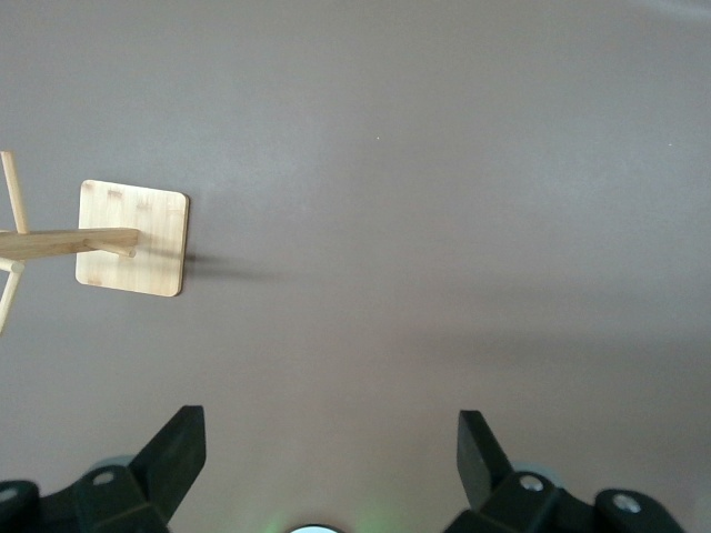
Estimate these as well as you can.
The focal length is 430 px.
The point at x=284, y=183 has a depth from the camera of 64.5 cm.
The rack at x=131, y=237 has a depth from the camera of 62.6 cm.
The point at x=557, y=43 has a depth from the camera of 61.6 cm.
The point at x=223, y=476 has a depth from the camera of 70.2 cm.
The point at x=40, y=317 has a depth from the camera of 67.5 cm.
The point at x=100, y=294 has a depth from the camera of 67.0 cm.
